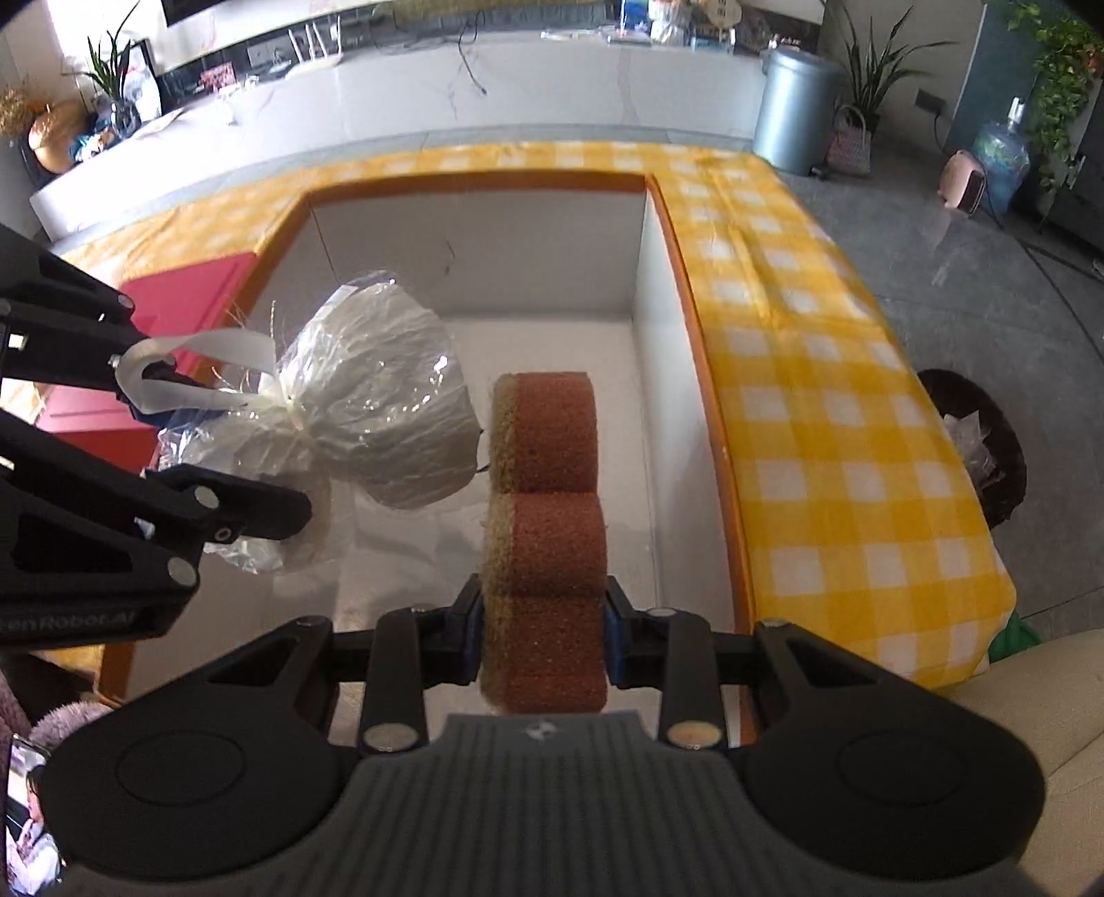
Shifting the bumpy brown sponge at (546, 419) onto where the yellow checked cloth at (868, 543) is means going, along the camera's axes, 19 centimetres to the right, 6 centimetres down and 13 centimetres forward.
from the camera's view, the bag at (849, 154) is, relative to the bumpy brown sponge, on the right.
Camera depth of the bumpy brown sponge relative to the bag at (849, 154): closer.
